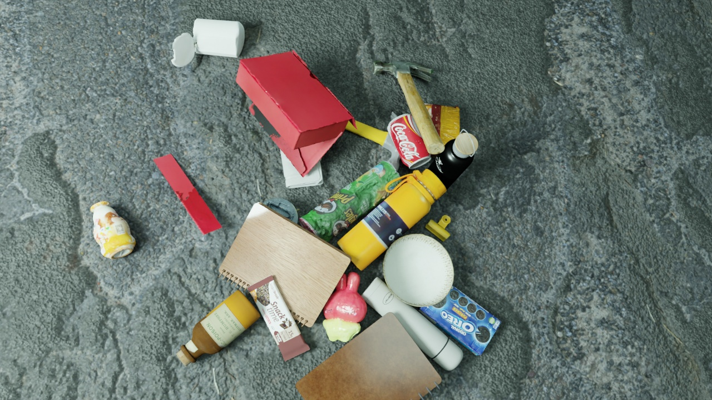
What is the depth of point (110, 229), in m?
0.939
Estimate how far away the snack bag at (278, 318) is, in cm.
96.3
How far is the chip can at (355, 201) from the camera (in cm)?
104.2
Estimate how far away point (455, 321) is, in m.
1.007
